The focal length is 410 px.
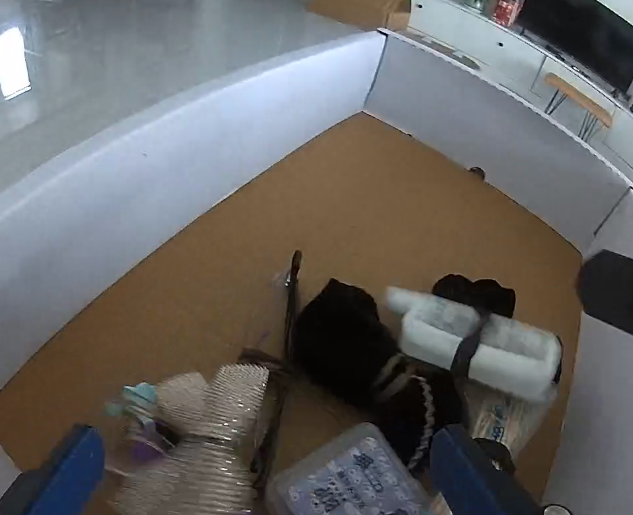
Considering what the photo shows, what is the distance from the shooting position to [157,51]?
177.1 cm

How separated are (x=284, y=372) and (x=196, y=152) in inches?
5.46

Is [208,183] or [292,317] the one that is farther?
[208,183]

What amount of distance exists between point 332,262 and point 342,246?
18 millimetres

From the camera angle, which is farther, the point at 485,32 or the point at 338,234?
the point at 485,32

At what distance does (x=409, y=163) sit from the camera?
375 mm

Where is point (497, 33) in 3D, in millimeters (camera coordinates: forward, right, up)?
(2207, 1221, 1495)

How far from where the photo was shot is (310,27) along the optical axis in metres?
2.283

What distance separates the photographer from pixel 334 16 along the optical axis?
2.442m

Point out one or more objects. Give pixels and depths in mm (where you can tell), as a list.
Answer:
- clear printed case [340,510]
- blurred silvery ribbed toy [202,484]
- big white-walled box [155,186]: 217 mm

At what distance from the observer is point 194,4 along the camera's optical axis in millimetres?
2369

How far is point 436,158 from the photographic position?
15.66 inches

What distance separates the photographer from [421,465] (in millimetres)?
178

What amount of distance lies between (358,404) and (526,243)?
0.238 meters

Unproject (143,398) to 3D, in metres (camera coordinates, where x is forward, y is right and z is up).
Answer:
(0.175, -0.082, -0.067)

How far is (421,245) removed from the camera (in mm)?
299

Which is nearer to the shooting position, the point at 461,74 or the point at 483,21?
the point at 461,74

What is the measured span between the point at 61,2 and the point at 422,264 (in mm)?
3601
